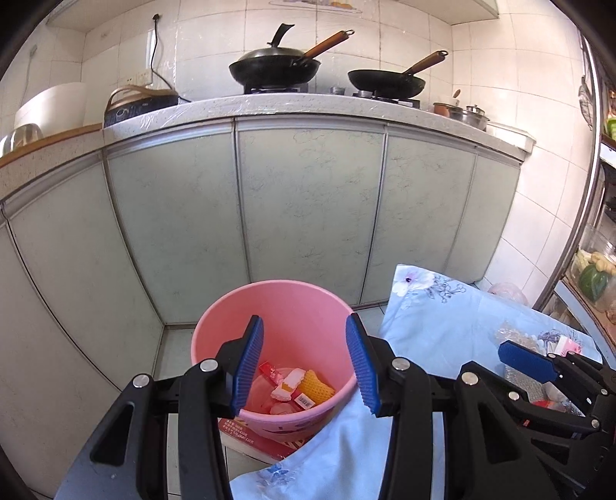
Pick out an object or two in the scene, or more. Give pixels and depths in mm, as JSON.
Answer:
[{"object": "red box", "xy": [254, 436], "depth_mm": 353}]

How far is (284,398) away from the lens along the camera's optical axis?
0.368 meters

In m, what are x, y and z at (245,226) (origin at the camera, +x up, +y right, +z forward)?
(0.097, -0.170, 0.639)

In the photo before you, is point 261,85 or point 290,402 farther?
point 261,85

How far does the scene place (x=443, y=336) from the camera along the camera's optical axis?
0.961 ft

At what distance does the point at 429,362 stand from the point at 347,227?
1.654 ft

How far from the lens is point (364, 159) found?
1.933ft

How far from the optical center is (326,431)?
209 mm

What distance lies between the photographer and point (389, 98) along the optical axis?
0.696m

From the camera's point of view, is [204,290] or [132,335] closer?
[132,335]

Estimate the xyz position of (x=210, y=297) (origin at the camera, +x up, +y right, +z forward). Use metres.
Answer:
(-0.121, -0.325, 0.754)

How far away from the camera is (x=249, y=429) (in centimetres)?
36.4

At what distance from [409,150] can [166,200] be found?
27.34 inches

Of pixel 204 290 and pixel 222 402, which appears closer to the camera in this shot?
pixel 222 402

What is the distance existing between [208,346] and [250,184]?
1.375ft

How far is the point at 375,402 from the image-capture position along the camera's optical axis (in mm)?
67

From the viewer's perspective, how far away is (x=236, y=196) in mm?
585

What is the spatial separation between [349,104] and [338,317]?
1.616ft
